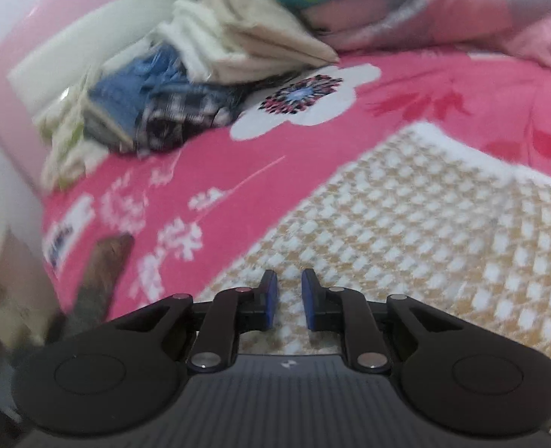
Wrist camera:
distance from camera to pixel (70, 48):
62.8 cm
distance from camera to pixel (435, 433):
3.4 cm
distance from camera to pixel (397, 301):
8.8 cm
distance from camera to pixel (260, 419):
4.4 cm
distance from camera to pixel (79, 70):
68.5 cm
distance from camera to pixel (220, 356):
6.2 cm
